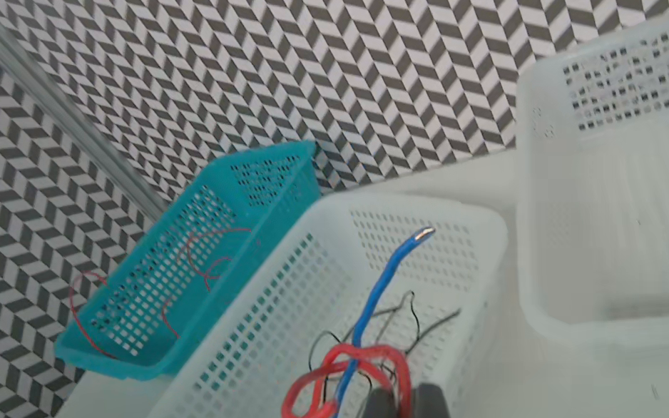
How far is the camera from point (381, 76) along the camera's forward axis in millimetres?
615

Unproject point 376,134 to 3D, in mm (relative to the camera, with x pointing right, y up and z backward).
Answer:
(65, 104, -679)

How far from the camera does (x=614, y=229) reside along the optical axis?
459 mm

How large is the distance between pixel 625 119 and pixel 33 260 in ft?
2.92

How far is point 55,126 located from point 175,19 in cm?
34.7

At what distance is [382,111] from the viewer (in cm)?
65.3

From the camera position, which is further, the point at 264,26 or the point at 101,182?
the point at 101,182

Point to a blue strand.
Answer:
(379,291)

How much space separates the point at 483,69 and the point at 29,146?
74.2 centimetres

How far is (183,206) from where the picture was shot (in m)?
0.82

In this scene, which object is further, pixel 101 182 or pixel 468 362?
pixel 101 182

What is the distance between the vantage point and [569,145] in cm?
54.9

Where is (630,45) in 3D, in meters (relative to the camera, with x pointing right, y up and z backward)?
(0.315, 0.164, -0.464)

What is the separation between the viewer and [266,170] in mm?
793

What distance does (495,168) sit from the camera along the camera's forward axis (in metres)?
0.61

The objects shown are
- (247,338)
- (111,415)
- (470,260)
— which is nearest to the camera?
(470,260)

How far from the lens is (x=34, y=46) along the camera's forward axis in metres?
0.79

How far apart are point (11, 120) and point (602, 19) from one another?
2.888 ft
